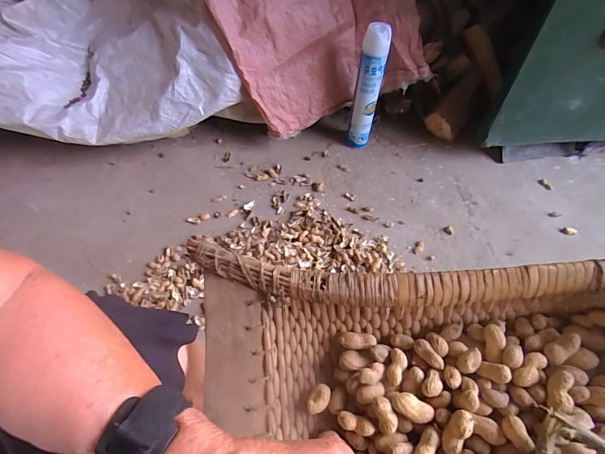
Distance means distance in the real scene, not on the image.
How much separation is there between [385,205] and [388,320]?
2.065 feet

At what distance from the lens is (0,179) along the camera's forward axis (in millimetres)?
984

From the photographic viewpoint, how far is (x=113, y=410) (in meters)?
0.21

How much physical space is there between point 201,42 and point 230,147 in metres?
0.30

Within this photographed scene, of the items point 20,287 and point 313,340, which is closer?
point 20,287

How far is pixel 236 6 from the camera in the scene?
913 millimetres

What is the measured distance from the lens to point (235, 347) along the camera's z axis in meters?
0.35

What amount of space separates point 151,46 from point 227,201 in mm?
478

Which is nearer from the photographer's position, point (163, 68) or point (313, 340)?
point (313, 340)

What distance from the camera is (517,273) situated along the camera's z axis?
307 millimetres

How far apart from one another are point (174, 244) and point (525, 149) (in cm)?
102.5

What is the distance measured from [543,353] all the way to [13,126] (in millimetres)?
1147

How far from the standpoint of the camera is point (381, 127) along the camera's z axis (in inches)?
45.90

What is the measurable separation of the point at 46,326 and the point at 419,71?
3.342ft

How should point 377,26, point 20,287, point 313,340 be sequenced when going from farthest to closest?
point 377,26
point 313,340
point 20,287

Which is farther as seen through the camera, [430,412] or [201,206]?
[201,206]

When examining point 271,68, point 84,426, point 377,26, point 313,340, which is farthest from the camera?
point 271,68

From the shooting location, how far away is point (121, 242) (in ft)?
2.81

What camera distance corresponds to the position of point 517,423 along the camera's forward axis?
0.28 metres

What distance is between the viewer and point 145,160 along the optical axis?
1.04 m

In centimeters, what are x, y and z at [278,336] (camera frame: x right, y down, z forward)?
(-2.4, 11.0, 35.5)

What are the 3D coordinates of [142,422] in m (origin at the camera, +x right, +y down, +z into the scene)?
(-0.089, 0.108, 0.196)

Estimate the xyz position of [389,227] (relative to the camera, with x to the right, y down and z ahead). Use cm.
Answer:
(22.4, 0.2, 90.7)
